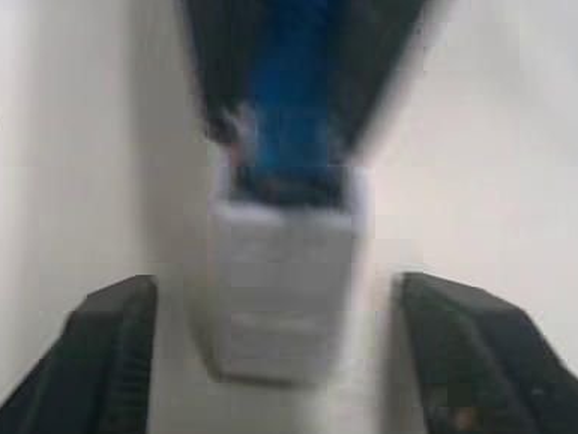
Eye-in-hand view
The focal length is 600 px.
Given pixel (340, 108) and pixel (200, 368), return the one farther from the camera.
Pixel (200, 368)

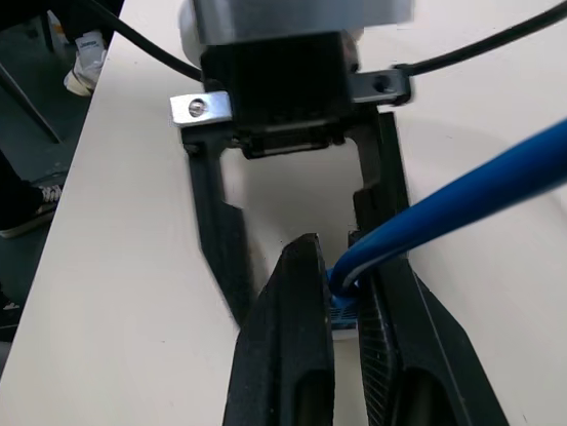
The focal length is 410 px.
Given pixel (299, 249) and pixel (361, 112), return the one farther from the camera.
Pixel (361, 112)

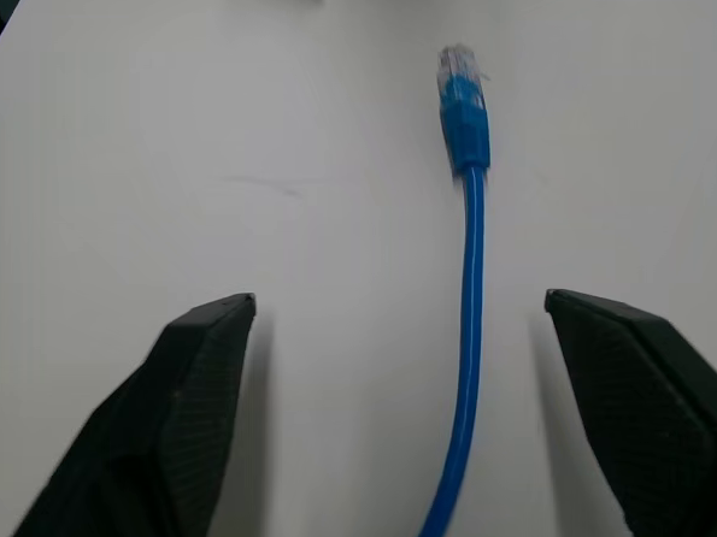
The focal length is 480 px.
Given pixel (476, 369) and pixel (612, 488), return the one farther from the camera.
Pixel (476, 369)

